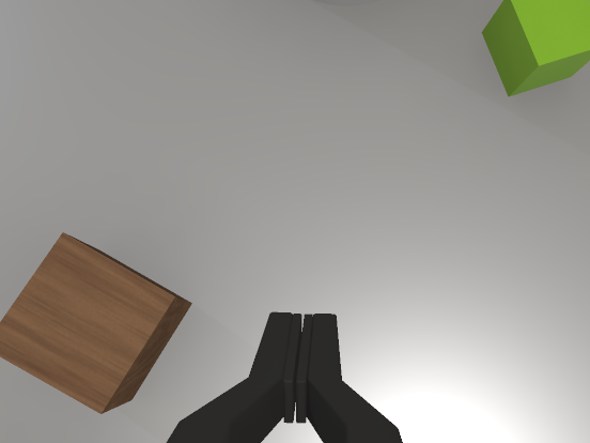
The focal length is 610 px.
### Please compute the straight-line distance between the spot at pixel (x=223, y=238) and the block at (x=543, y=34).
125 mm

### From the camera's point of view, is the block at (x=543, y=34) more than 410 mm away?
No

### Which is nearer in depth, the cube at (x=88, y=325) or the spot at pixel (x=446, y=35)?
The cube at (x=88, y=325)

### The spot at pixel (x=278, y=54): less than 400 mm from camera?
Yes

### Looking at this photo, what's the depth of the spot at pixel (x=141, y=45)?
216 mm

